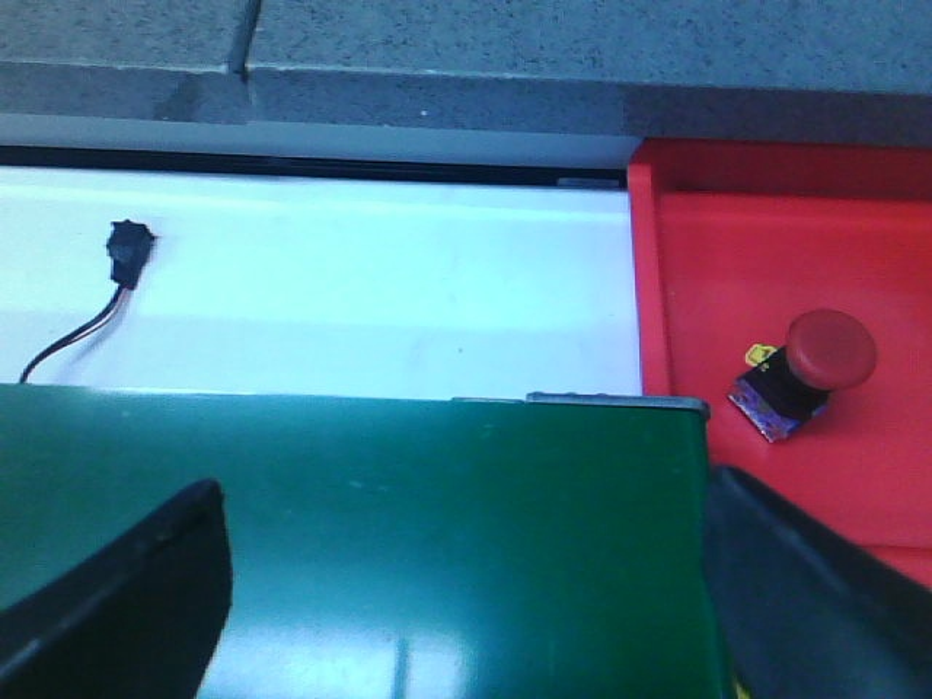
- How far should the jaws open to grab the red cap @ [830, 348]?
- Approx. 0.036 m
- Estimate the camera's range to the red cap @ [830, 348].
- Approx. 0.309 m
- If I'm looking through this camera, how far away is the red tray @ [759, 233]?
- Approx. 0.434 m
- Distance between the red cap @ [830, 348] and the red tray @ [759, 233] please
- Approx. 0.143 m
